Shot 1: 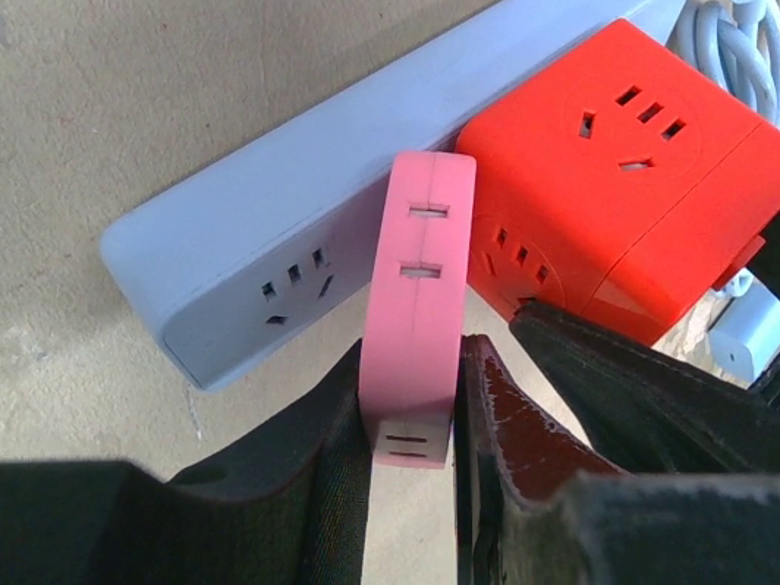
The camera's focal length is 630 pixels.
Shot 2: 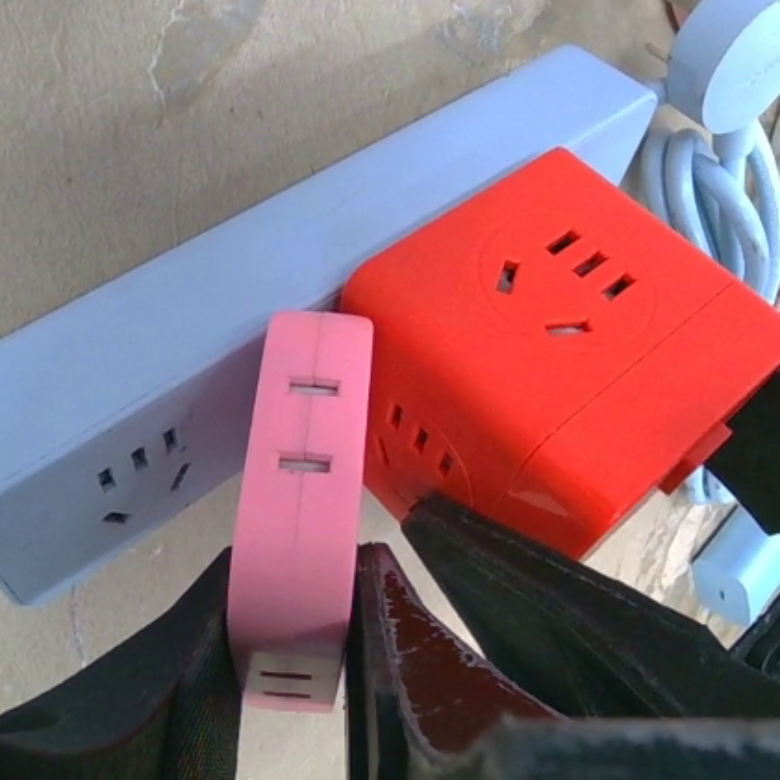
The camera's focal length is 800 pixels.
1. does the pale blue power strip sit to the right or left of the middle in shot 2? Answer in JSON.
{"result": "left"}
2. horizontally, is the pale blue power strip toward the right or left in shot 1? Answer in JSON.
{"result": "left"}
